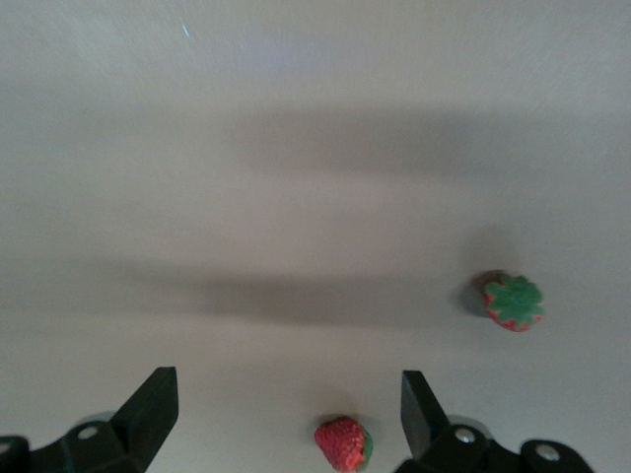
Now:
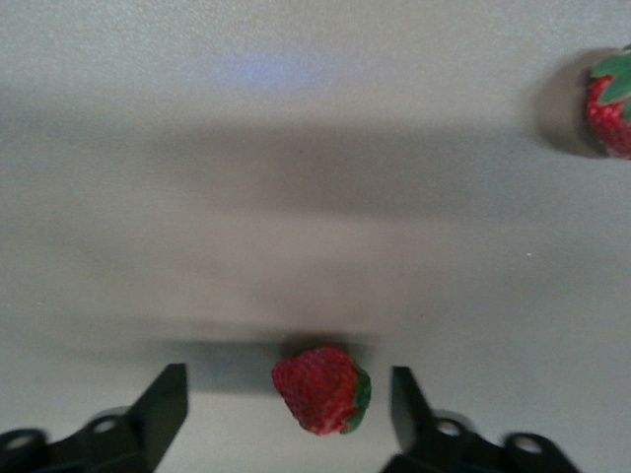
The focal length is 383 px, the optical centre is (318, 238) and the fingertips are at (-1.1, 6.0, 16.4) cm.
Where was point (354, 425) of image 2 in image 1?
[364, 467]
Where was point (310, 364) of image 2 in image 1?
[337, 432]
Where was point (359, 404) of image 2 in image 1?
[366, 455]
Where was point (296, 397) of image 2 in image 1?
[331, 453]
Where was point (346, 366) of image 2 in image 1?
[358, 433]
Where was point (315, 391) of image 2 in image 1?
[342, 450]
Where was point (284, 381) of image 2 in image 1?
[323, 442]
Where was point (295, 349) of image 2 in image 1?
[327, 420]
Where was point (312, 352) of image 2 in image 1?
[337, 423]
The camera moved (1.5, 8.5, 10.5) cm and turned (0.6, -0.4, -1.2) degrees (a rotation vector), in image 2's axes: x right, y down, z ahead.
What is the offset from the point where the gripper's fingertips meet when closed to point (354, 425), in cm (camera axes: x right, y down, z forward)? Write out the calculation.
In image 1: (364, 467)
Lens distortion: too large to triangulate
Depth by eye ≈ 14.7 cm
Right of the camera = (x − centre x) × depth ÷ focal length = (354 − 318) × 14.7 ÷ 383 = 1.4 cm
Down from the camera = (y − centre y) × depth ÷ focal length = (425 − 238) × 14.7 ÷ 383 = 7.2 cm
Offset = (right, down, depth) − fingertips = (1.4, 7.2, 14.7) − (-1.1, 6.0, 16.4) = (2.5, 1.2, -1.7) cm
Would closing now pinch that exact spot? maybe
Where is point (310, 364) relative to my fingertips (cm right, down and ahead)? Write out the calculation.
In image 1: (337, 432)
Lens distortion: small
Corrected for the turn = (337, 432) rotated by (-0.6, 0.4, 1.2) degrees = (336, 438)
Shift in y = 438 − 364 = 74 px
Pixels from centre = 438 − 238 = 200 px
Depth = (focal length × move down − pixels from centre × move ahead) ÷ shift = (383 × 8.5 − 200 × 10.5) ÷ 74 = (3255.5 − 2100) ÷ 74 = 1155.5 ÷ 74 = 15.6 cm
Right of the camera = (x − centre x) × depth ÷ focal length = (310 − 318) × 15.6 ÷ 383 = -0.3 cm
Down from the camera = (y − centre y) × depth ÷ focal length = (364 − 238) × 15.6 ÷ 383 = 5.1 cm
Offset = (right, down, depth) − fingertips = (-0.3, 5.1, 15.6) − (-1.1, 6.0, 16.4) = (0.8, -0.9, -0.8) cm
Would closing now pinch that exact spot? yes
